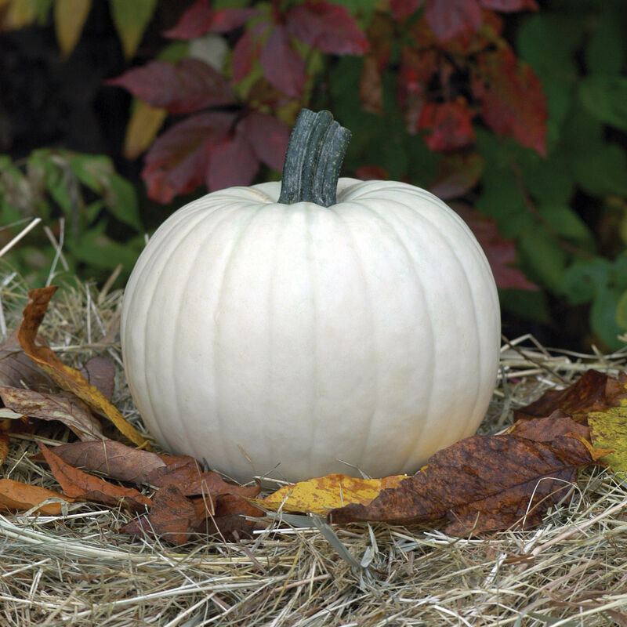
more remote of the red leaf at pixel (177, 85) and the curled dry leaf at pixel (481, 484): the red leaf
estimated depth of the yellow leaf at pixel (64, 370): 32.8 inches
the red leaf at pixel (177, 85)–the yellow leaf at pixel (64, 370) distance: 10.7 inches
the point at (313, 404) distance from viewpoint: 29.5 inches
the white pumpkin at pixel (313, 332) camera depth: 29.3 inches
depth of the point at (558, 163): 49.1 inches
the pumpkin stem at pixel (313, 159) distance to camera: 32.0 inches
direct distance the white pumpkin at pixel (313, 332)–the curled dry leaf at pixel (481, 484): 5.3 inches
